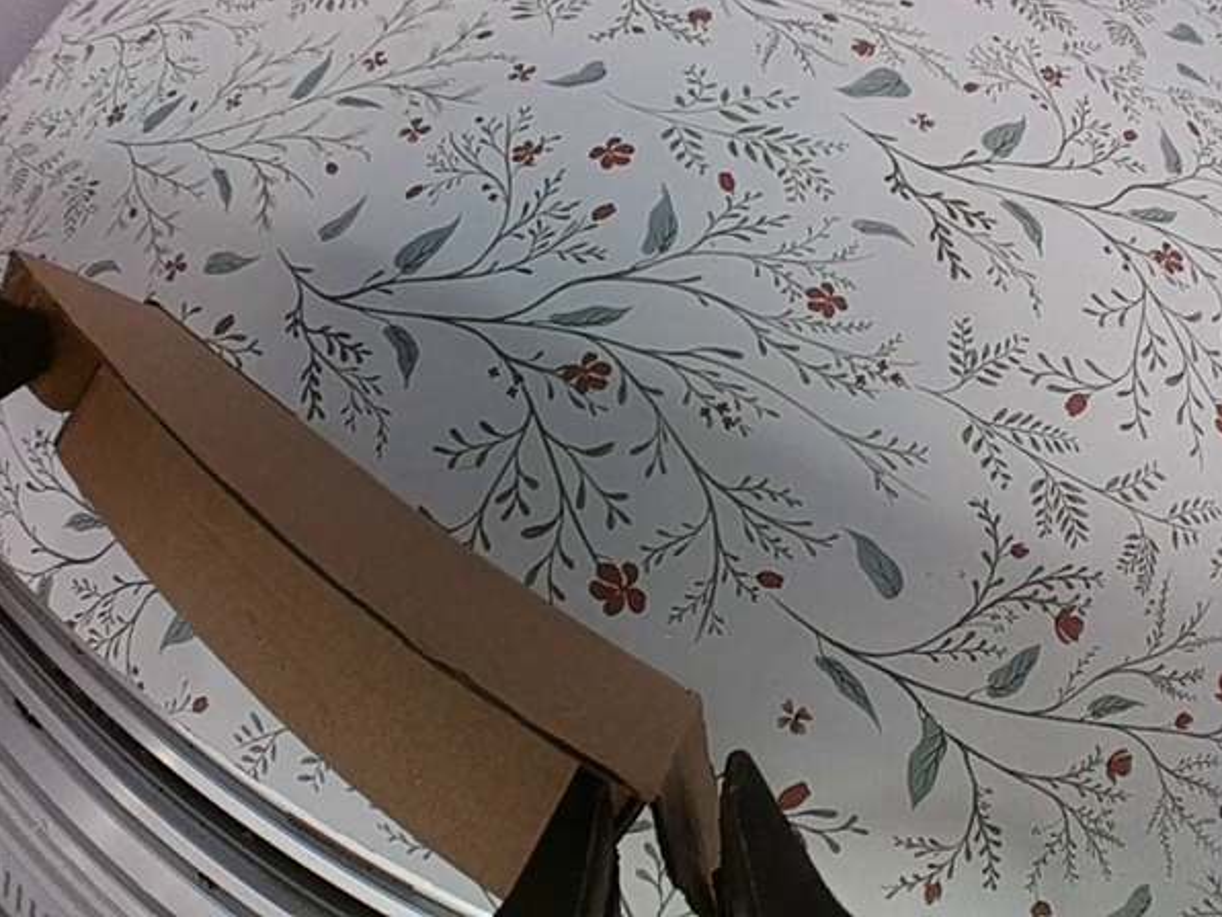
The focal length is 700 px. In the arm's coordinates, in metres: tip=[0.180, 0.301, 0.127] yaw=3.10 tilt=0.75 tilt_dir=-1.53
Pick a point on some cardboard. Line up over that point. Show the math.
Cardboard: at (458, 700)
Spot straight below the gripper: (691, 709)
Error right in the picture ≈ -0.037 m
Error up in the picture ≈ 0.010 m
Picture right, in the arm's axes = (cos(yaw), sin(yaw)) = (cos(3.10), sin(3.10)) = (-0.999, 0.042)
Picture up, in the arm's axes = (-sin(yaw), cos(yaw)) = (-0.042, -0.999)
Move = error right × picture right + error up × picture up = -0.037 × (-0.999, 0.042) + 0.010 × (-0.042, -0.999) = (0.037, -0.012) m
Target = tip + move = (0.180, 0.301) + (0.037, -0.012) = (0.217, 0.289) m
Length of the move = √(0.037² + (-0.012)²) = 0.039 m
Lined up to begin with (within 0.02 m)? 0.039 ≥ 0.02, so no
